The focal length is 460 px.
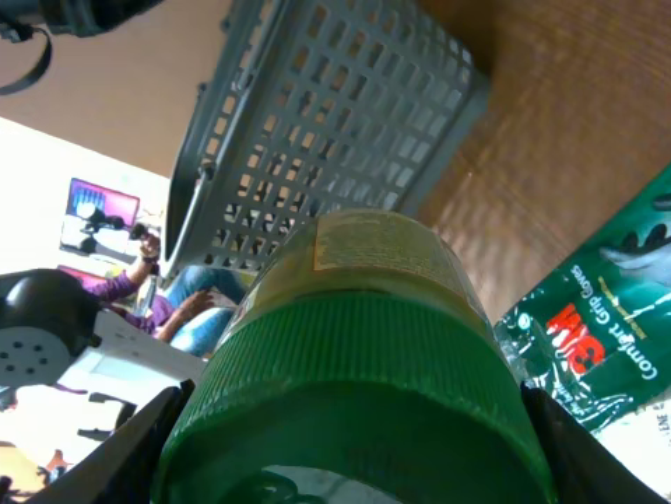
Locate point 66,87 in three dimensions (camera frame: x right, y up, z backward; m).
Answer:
(-0.452, 0.277, -0.768)

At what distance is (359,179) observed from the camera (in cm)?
54.7

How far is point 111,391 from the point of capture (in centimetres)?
42.2

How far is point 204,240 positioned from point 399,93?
0.275m

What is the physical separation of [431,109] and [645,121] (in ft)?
0.716

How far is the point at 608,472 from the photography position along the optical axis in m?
0.060

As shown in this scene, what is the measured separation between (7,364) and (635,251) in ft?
1.622

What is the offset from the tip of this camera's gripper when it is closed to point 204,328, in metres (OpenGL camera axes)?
(-0.464, -0.235, -1.525)

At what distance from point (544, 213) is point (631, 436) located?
0.212 m

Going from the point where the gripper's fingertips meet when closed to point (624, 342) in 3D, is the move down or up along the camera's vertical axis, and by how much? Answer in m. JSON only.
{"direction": "down", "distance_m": 0.029}

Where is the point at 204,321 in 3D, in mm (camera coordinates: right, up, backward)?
(-472, -251, -1658)

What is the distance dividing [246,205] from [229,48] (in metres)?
0.308

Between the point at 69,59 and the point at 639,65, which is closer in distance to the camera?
the point at 639,65

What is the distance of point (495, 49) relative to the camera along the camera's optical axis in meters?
0.558

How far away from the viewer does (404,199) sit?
1.944 ft

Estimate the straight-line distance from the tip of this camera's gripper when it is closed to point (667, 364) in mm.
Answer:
294

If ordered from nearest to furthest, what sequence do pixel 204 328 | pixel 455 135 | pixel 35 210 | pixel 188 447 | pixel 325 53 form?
1. pixel 188 447
2. pixel 325 53
3. pixel 455 135
4. pixel 204 328
5. pixel 35 210

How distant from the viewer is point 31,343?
35.9 cm

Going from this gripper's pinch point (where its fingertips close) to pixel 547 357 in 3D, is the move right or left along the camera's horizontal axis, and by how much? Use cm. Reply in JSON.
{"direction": "right", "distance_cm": 17.3}

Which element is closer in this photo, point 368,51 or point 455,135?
point 368,51

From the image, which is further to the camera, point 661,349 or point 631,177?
point 631,177

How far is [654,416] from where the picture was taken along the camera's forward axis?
11.21 inches

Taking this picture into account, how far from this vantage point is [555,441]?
0.211 ft

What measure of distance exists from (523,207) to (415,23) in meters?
0.222

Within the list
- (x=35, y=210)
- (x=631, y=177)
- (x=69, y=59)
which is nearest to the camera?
(x=631, y=177)

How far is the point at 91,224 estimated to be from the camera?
8.108ft

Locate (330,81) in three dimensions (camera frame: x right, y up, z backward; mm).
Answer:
(-5, 172, -460)
